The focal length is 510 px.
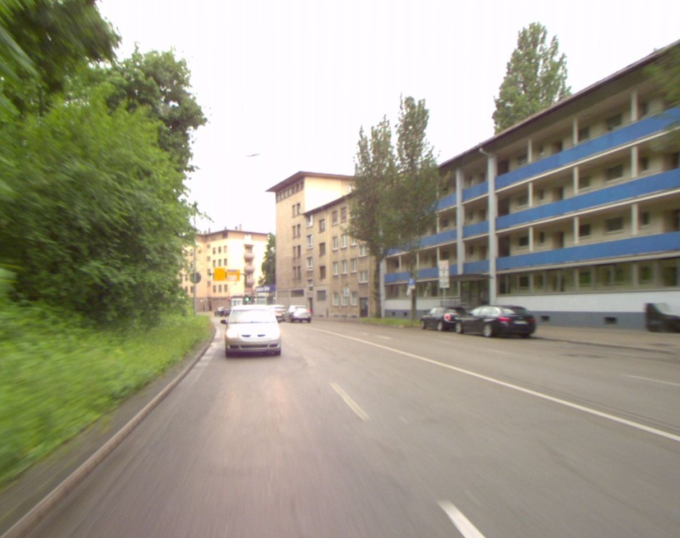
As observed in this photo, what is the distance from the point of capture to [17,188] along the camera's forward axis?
33.8 feet

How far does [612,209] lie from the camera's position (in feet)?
89.3

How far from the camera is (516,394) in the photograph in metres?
9.35

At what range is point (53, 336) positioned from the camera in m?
10.4

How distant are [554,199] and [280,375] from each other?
2605 cm

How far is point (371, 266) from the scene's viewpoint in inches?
2031

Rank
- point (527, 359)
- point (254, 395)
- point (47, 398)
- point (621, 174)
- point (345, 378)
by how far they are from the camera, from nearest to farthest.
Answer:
point (47, 398), point (254, 395), point (345, 378), point (527, 359), point (621, 174)

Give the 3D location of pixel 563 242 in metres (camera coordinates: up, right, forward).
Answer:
(1.39, 12.79, 32.62)

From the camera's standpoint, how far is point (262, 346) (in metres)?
14.2

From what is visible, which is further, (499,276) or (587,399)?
(499,276)

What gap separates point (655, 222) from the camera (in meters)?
26.6

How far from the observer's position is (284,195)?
73545mm

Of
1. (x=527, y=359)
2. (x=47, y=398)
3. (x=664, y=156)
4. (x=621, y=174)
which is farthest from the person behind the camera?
(x=621, y=174)

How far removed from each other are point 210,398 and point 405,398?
3440mm

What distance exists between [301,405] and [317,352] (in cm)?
882

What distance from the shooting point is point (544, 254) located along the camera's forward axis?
103 ft

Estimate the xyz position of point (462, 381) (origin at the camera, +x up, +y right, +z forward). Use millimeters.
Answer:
(-2316, 2387, 10681)

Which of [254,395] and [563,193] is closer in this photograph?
[254,395]

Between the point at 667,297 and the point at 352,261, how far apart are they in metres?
33.7

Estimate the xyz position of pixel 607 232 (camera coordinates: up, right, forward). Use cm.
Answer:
(175, 1352, 2910)

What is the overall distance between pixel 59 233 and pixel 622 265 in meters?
26.2

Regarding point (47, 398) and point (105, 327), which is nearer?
point (47, 398)

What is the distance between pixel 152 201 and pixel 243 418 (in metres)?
10.8
